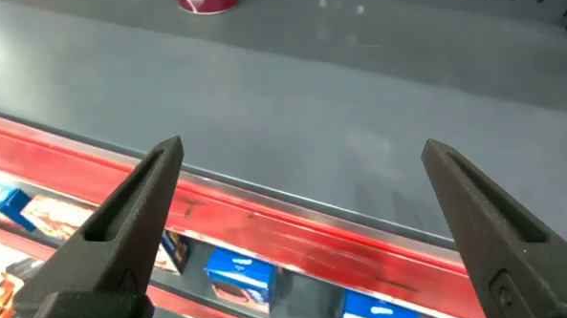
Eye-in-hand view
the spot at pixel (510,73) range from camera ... 11.9 inches
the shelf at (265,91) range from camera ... 10.8 inches
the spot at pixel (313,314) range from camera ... 20.5 inches
